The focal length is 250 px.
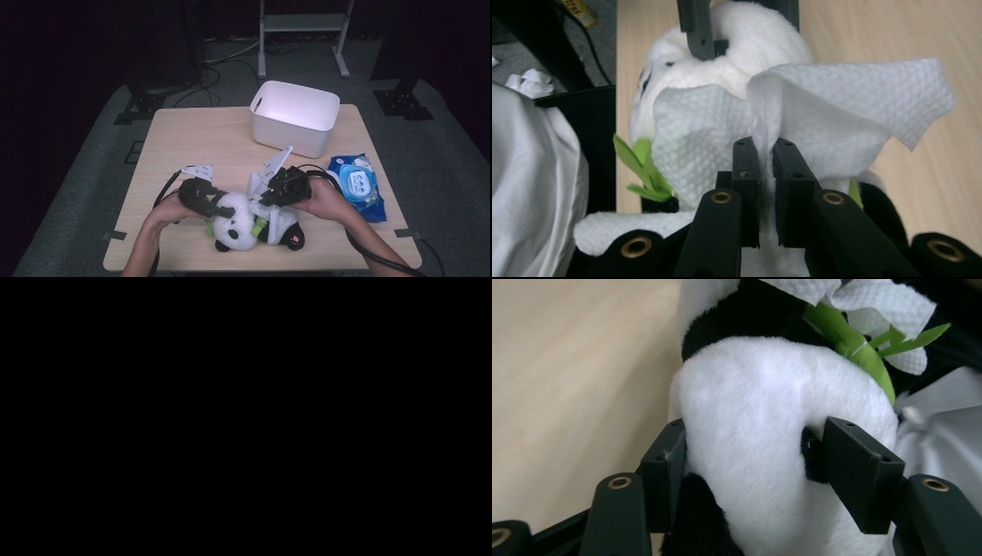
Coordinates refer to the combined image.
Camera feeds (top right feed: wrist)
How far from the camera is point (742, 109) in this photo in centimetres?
12.0

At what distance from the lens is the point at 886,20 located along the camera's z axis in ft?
0.909

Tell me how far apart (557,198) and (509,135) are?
0.283 ft

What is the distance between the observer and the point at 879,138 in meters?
0.120

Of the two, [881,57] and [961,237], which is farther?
[881,57]

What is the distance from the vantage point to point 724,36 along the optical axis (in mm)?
161

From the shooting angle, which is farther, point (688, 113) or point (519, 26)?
point (519, 26)

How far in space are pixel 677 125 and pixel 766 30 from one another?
0.291ft

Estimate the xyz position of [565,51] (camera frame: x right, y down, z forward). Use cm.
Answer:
(-29.6, -15.1, 43.1)

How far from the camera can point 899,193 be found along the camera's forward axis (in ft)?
0.725

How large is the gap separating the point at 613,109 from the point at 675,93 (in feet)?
0.997

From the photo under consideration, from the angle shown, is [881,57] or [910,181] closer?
[910,181]

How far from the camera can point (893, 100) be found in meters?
0.110

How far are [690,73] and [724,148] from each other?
0.196 ft

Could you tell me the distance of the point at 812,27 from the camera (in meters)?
0.276

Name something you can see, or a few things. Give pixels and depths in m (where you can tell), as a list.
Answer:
- green leafy sprig [642,167]
- white paper wipe [816,109]: 0.112 m

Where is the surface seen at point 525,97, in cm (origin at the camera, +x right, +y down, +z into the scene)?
(-27.6, -5.4, 32.4)

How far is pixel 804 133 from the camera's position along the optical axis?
121 millimetres
